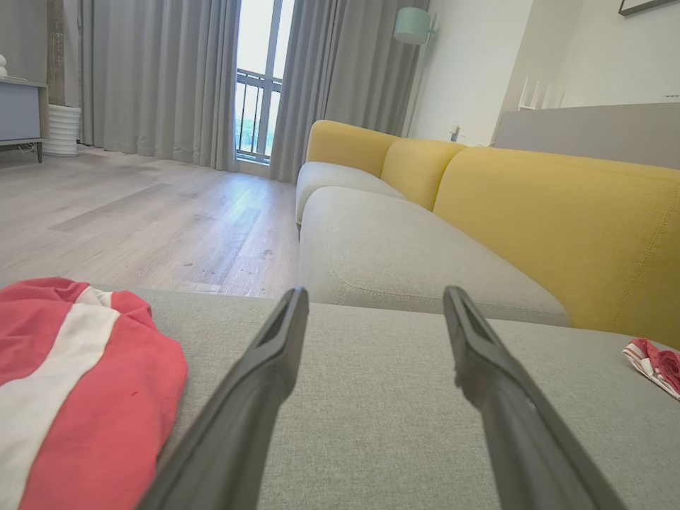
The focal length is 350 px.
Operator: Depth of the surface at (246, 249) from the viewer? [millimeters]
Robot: 1633 millimeters
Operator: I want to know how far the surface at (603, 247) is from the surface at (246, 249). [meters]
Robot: 1.366 meters
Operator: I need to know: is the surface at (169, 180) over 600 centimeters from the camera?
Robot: no
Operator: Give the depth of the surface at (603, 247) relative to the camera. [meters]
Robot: 0.711 meters
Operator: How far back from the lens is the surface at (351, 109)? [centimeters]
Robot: 353.4 centimeters
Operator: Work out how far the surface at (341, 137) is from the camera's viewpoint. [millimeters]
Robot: 2781 millimeters
